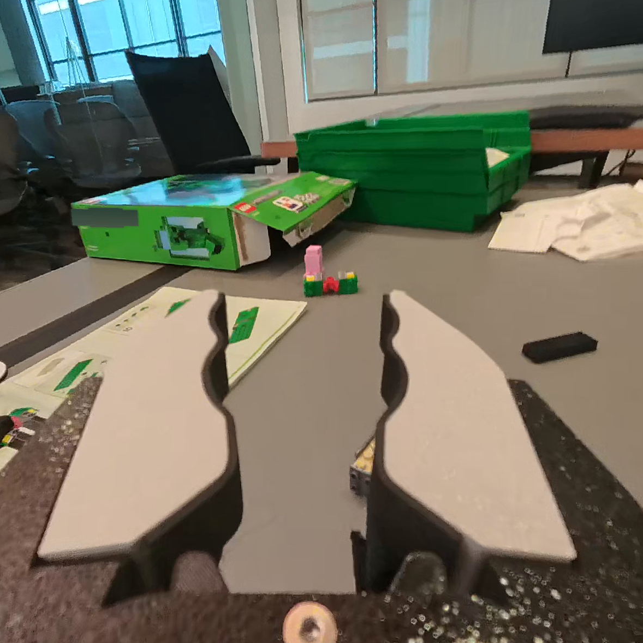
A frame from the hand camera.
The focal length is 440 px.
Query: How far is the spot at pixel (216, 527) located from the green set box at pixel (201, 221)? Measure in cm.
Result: 47.3
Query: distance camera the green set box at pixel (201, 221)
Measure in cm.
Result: 50.3
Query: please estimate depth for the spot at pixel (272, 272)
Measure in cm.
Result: 51.2
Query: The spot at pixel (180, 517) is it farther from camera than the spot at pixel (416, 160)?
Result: no
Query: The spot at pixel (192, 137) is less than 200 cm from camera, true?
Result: yes
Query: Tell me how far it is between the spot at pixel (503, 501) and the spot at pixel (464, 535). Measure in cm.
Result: 0.9
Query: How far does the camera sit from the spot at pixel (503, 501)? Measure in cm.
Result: 6.9
